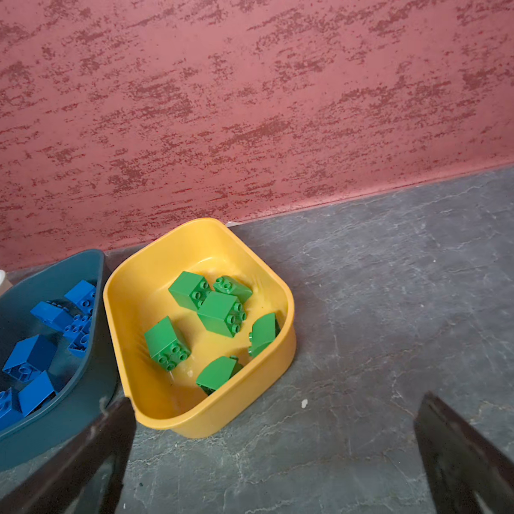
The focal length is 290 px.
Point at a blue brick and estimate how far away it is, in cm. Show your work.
Position in the image: (33, 354)
Edge pixels: (14, 348), (47, 368)
Size in the image = sqrt((47 - 14)^2 + (368 - 348)^2) = 39 px
Physical size: about 4.8 cm
Depth = focal length * physical size / size in the image = 290 * 4.8 / 39 = 35.7 cm
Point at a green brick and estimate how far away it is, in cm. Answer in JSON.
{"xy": [189, 290], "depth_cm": 35.4}
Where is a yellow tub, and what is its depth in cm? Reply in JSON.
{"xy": [201, 249], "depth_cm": 42.5}
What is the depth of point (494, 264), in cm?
30.7
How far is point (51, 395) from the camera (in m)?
0.31
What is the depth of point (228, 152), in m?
0.44
